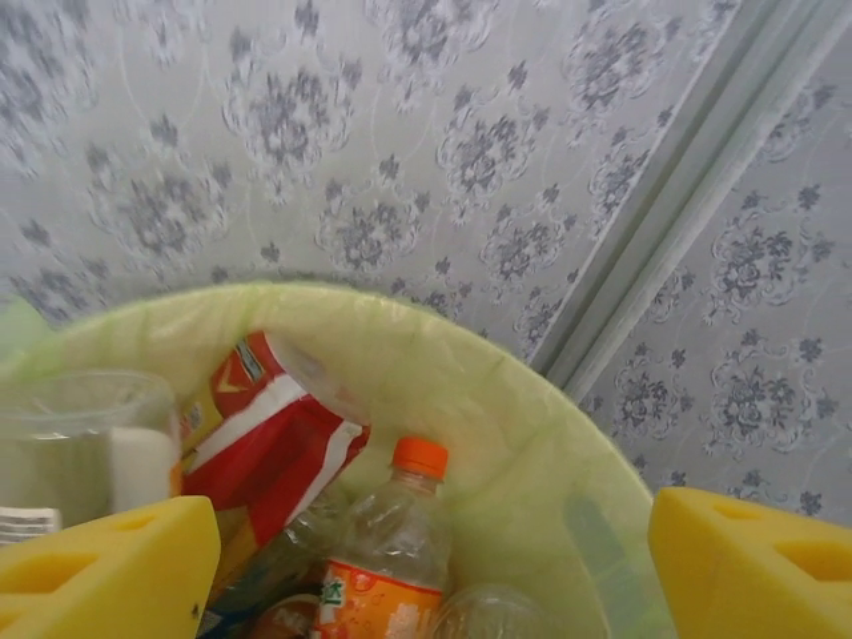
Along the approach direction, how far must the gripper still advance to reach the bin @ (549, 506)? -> 12.2 cm
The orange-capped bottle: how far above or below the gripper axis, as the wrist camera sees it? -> 14.4 cm down
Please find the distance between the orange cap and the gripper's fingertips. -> 19.7 cm
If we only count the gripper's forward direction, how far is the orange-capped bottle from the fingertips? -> 10.1 cm
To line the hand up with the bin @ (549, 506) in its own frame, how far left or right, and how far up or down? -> 5.9 cm right and 12.0 cm down
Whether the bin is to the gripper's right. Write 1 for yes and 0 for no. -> 1
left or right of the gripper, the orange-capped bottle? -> left
